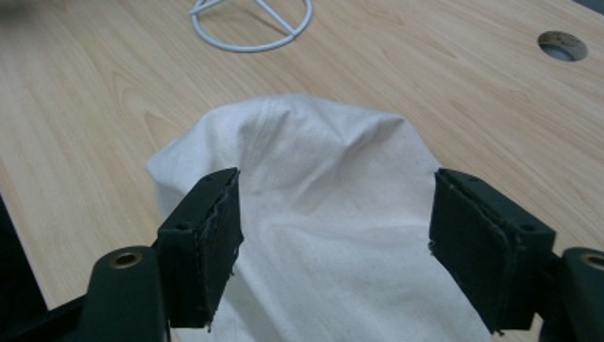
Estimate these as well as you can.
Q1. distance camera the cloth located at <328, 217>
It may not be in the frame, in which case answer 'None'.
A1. 24 centimetres.

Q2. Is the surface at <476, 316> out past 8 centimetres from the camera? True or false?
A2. True.

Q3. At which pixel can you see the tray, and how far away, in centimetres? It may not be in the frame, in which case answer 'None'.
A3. None

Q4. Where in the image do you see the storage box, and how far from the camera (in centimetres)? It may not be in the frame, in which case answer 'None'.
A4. None

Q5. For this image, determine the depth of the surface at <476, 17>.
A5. 38 centimetres.

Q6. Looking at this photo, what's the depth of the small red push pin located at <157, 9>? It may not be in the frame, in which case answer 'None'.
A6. None

